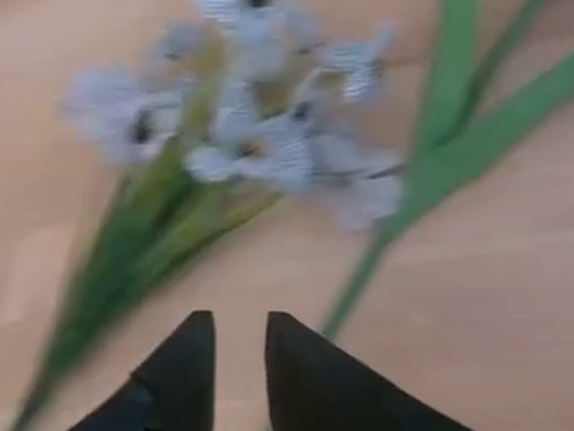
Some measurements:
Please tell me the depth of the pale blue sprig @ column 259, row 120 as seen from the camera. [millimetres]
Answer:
217 millimetres.
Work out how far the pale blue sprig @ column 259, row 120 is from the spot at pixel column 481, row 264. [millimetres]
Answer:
108 millimetres.
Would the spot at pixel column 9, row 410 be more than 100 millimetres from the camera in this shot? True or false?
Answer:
True.
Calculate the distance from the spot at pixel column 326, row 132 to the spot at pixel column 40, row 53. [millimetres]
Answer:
191 millimetres.
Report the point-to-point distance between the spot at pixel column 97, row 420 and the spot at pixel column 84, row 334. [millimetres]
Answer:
213 millimetres.
